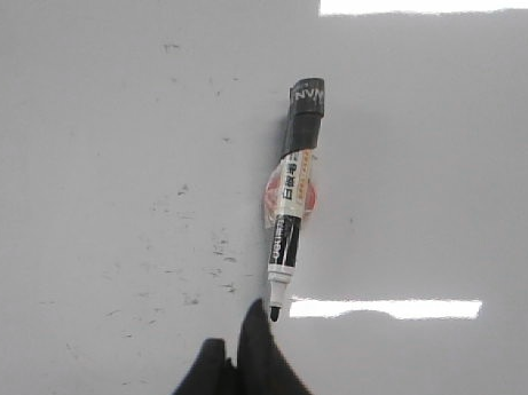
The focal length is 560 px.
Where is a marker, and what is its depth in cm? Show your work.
Pixel: (307, 92)
Edge pixels: (276, 320), (310, 78)
Size in the image = √((310 - 276)² + (320 - 78)²) = 244 px
Physical size ≈ 13.6 cm
Depth = focal length × physical size / size in the image = 560 × 13.6 / 244 = 31.2 cm
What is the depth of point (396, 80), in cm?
34.5
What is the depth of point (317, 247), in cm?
33.1
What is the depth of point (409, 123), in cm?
34.2
